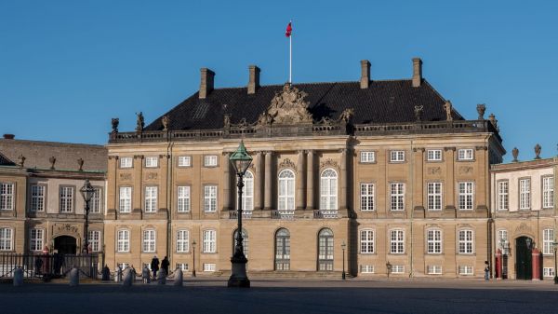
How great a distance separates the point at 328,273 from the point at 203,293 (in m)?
36.9

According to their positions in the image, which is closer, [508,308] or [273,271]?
[508,308]

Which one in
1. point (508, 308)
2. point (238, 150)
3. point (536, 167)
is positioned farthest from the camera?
point (536, 167)

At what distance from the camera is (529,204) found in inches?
2773

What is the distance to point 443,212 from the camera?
73.2 meters

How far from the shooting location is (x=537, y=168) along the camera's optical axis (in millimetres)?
69875

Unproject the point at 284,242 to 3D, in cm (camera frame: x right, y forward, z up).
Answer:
(38, 7606, -639)

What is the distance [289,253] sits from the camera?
2980 inches

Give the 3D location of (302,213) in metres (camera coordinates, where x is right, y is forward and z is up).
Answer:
(1.75, 75.06, -4.18)

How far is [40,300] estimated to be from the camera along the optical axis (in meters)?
29.4

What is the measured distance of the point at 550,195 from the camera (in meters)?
68.8

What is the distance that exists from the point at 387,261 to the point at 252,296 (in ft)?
137

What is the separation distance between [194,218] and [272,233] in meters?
7.08

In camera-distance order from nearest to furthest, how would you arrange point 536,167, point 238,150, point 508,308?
1. point 508,308
2. point 238,150
3. point 536,167

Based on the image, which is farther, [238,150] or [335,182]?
[335,182]

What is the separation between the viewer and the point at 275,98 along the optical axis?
251 ft

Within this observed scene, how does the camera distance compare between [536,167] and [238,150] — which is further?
[536,167]

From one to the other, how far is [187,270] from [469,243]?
853 inches

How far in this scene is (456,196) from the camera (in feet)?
240

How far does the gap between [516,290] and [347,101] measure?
3526cm

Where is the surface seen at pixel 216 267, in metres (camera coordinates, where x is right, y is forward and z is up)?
(-4.81, 78.06, -8.48)

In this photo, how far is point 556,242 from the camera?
217ft

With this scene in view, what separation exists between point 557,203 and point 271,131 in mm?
21555
